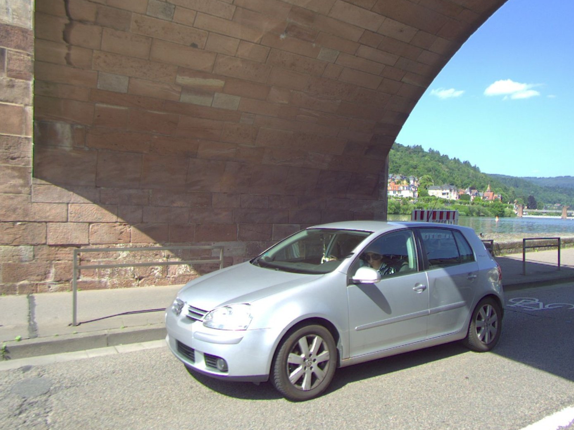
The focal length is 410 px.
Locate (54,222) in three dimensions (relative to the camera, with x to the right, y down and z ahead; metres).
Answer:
(-3.68, 0.11, 6.26)

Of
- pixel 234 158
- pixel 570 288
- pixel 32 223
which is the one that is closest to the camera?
pixel 32 223

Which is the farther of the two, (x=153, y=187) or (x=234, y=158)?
(x=234, y=158)

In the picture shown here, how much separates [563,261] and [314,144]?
9530mm

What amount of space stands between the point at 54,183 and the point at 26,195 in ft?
1.39

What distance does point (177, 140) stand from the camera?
686cm

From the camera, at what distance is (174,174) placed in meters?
7.15

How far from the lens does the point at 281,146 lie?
313 inches

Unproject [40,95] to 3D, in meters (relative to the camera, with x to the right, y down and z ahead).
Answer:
(-3.47, -1.62, 5.55)

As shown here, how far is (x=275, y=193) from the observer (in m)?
8.41

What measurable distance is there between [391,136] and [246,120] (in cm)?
366

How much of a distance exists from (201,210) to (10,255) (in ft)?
10.2

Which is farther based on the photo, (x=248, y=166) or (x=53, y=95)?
(x=248, y=166)

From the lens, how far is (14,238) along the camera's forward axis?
5922mm

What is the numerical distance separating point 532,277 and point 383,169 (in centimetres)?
434

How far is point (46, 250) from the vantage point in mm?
6167

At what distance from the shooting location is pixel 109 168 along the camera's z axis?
6565 millimetres

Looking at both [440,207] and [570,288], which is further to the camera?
[440,207]

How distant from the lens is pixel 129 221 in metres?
6.85

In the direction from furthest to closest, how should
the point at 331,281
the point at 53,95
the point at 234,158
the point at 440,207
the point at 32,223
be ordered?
the point at 440,207
the point at 234,158
the point at 32,223
the point at 53,95
the point at 331,281

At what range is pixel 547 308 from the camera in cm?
707

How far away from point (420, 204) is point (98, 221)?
29.0ft

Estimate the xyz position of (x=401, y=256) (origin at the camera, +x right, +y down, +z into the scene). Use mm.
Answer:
(1490, 530, 5420)
